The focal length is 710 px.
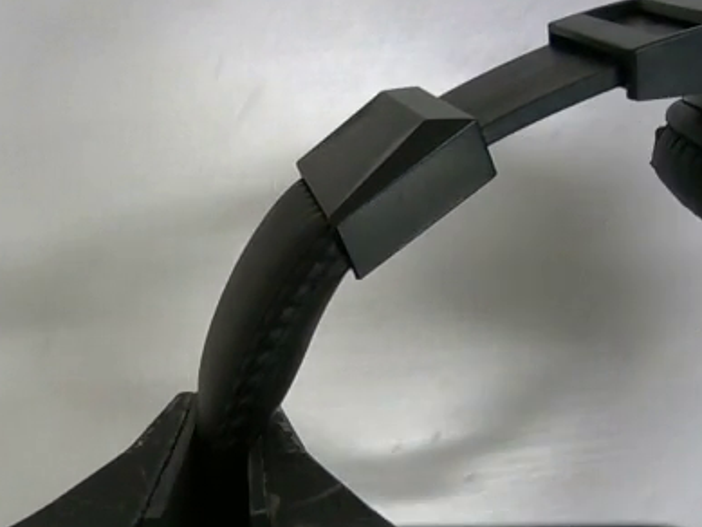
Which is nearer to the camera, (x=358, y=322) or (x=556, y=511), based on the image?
(x=358, y=322)

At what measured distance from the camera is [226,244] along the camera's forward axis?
228 mm

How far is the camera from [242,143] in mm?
226

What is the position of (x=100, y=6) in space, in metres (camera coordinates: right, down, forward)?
(-0.076, -0.078, 0.213)

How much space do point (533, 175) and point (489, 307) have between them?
0.150 feet

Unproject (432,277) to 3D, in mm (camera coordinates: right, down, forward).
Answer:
(27, 5, 242)

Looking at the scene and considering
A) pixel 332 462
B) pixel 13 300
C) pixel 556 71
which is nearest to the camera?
pixel 556 71

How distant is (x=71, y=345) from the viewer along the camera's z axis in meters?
0.22

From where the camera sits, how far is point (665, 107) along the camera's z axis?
0.826ft

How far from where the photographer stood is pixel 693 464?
269mm

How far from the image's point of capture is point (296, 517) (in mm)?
78

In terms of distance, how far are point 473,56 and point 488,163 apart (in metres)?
0.14

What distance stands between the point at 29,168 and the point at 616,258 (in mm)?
197

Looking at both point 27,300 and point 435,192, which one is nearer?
point 435,192

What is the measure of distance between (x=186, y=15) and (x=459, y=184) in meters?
0.14

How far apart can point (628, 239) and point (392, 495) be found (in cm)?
12.0

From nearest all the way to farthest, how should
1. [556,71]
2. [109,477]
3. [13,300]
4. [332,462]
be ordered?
[109,477] < [556,71] < [13,300] < [332,462]

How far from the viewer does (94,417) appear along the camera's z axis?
0.22 meters

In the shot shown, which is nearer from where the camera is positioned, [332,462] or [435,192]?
[435,192]

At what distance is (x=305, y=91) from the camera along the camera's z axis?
22.8 cm

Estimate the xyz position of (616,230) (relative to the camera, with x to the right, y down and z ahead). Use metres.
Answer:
(0.089, -0.011, 0.254)

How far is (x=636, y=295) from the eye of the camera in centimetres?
25.8

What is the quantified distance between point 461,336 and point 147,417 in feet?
0.36
